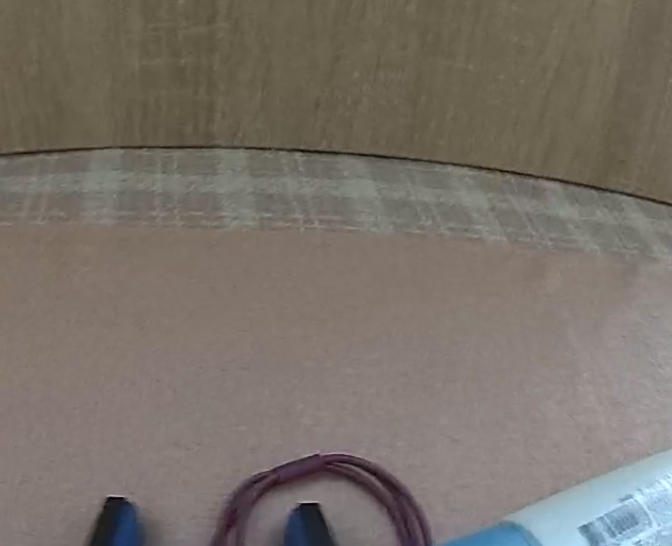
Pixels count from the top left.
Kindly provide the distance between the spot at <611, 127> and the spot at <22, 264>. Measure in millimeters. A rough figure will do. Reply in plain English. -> About 234mm.
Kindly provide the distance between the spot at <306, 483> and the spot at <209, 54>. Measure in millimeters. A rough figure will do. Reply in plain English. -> About 144mm.
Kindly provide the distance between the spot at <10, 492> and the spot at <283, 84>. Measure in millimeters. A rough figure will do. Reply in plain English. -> About 158mm.
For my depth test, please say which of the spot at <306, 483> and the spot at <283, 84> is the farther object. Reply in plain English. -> The farther one is the spot at <283, 84>.
